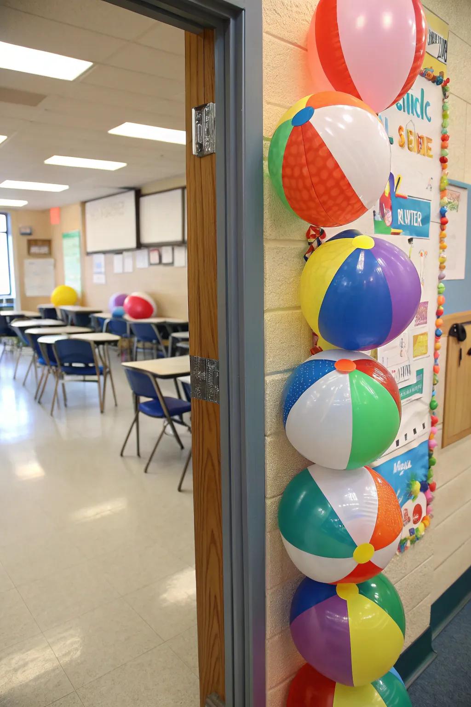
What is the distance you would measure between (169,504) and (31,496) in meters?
0.97

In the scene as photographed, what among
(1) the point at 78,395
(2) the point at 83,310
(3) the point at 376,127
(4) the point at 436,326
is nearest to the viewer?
(3) the point at 376,127

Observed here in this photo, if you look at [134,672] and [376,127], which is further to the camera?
[134,672]

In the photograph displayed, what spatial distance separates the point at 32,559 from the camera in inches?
108

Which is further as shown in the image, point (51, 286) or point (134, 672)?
point (51, 286)

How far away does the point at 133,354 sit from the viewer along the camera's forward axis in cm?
873

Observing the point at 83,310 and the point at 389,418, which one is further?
the point at 83,310

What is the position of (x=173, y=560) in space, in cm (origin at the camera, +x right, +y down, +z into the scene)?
(-33, 110, 272)

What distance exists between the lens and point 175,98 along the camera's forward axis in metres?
4.23

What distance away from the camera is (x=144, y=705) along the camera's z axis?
184 centimetres

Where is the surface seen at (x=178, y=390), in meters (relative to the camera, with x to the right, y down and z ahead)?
(-0.50, 0.32, 4.47)

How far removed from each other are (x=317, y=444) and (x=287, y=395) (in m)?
0.16

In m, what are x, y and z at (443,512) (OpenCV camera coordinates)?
(0.90, 0.69, 2.23)

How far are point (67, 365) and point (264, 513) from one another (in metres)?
5.00

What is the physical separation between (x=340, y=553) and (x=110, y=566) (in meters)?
1.84

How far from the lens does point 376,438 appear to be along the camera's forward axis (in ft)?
3.87

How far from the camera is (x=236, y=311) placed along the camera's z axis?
1.28 meters

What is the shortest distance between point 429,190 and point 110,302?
26.6ft

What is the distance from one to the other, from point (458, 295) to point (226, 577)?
1.51 m

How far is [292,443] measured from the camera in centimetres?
126

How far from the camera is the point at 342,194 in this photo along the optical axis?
3.60ft

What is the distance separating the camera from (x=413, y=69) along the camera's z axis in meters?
1.22

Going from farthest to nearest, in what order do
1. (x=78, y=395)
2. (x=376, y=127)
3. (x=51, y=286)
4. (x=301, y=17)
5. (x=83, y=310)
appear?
1. (x=51, y=286)
2. (x=83, y=310)
3. (x=78, y=395)
4. (x=301, y=17)
5. (x=376, y=127)
